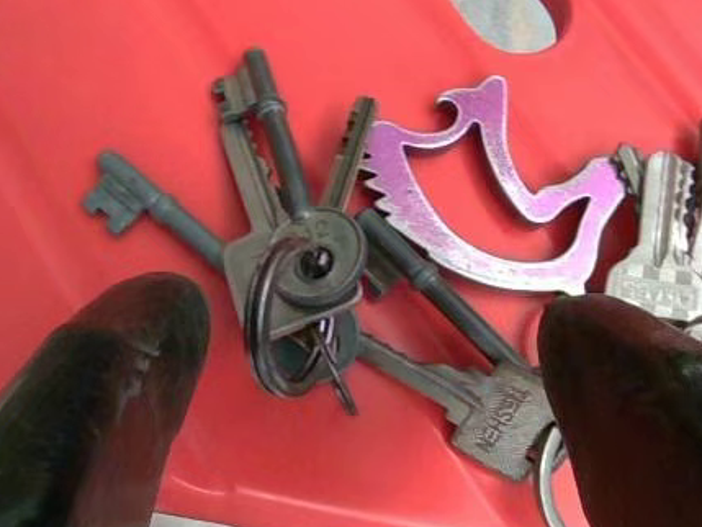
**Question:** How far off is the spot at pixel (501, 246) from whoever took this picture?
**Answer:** 13.9 centimeters

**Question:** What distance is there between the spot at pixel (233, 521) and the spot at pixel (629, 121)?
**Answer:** 12.2 centimeters

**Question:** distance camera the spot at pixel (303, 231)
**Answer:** 12.7 centimeters

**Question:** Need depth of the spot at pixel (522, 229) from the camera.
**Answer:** 14.1 centimeters

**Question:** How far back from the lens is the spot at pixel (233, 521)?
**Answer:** 12.1 centimeters

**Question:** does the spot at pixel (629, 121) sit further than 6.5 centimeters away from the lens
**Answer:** yes

